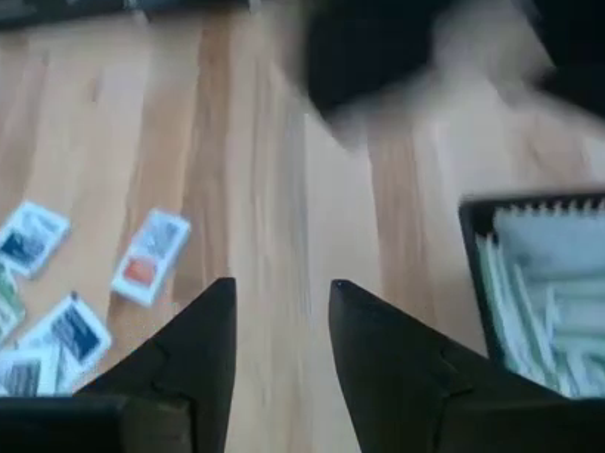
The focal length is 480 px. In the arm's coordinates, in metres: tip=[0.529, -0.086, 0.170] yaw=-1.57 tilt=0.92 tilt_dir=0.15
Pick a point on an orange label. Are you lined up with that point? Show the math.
Orange label: pixel (140, 267)
Spot straight below the gripper: (321, 416)
Error right in the image: about -0.111 m
Error up in the image: about 0.096 m
Image right, in the arm's axes = (cos(yaw), sin(yaw)) = (cos(-1.57), sin(-1.57)) = (0.001, -1.000)
Image up, in the arm's axes = (-sin(yaw), cos(yaw)) = (1.000, 0.001)
Move = error right * image right + error up * image up = -0.111 * (0.001, -1.000) + 0.096 * (1.000, 0.001) = (0.096, 0.111) m
Goal = tip + move = (0.529, -0.086) + (0.096, 0.111) = (0.625, 0.025) m
Distance to move = sqrt(0.096^2 + 0.111^2) = 0.147 m
Lined up (within 0.02 m)? 0.147 >= 0.02, so no
